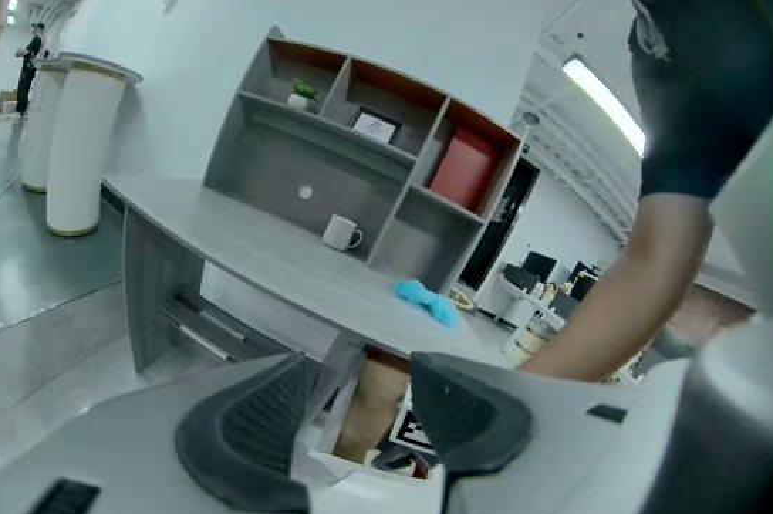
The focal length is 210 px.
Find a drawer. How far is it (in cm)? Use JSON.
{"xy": [367, 399], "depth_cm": 36.9}
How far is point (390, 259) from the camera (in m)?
0.751
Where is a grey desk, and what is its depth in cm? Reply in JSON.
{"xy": [262, 249], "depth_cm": 43.1}
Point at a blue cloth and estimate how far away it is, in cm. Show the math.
Position in the image: (428, 300)
Opposite edges: (398, 282), (460, 321)
Apparent size = √((460 − 398)² + (321 − 282)²) = 73 px
Physical size ≈ 18.6 cm
Depth = focal length × physical size / apparent size = 210 × 18.6 / 73 = 53.5 cm
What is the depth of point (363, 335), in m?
0.316
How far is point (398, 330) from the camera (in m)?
0.369
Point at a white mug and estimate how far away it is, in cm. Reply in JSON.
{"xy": [341, 232], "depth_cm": 65.2}
